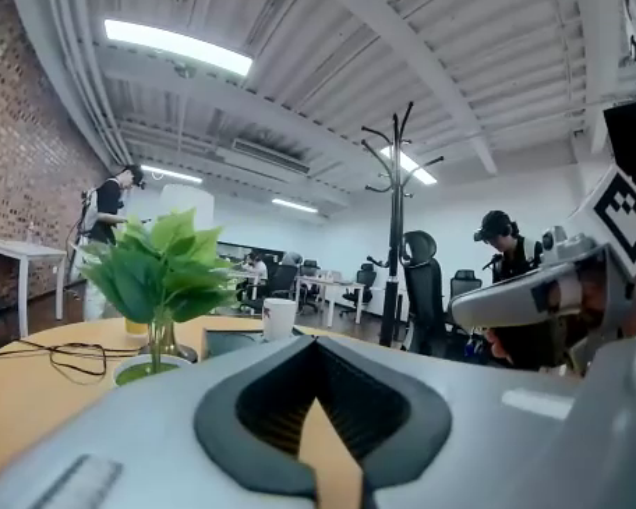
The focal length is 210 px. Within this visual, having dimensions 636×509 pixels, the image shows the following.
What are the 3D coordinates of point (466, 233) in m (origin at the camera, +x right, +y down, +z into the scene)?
(2.445, -0.299, 3.090)

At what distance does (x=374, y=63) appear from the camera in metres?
1.554

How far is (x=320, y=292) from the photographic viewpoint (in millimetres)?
5063

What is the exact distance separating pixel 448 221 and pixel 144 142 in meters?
5.301

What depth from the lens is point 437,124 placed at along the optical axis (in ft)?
7.502

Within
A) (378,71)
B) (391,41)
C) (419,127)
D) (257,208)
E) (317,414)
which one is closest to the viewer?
(317,414)

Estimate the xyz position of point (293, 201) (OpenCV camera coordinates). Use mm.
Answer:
(-575, -1251, 4862)

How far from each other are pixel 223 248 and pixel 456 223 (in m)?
4.794

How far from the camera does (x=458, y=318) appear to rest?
0.525 ft

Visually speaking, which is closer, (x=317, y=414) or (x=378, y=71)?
(x=317, y=414)

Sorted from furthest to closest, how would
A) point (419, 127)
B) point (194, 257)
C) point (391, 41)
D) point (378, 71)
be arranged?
point (419, 127) → point (378, 71) → point (391, 41) → point (194, 257)

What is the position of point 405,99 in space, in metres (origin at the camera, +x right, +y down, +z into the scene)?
(1.030, -1.765, 1.980)

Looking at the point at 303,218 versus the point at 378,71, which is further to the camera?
the point at 303,218

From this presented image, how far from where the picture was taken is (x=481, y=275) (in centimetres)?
286.9

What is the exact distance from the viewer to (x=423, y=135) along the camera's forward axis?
8.467ft

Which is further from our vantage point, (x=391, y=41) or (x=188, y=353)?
(x=391, y=41)

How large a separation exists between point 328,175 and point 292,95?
7.233 feet

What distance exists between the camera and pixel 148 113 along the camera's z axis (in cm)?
224.3

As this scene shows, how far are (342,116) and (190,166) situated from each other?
3692 millimetres

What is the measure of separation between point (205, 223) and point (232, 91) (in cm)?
248.8

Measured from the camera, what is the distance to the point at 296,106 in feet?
7.514

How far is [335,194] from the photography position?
190.36 inches

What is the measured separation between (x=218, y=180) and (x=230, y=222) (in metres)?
1.052
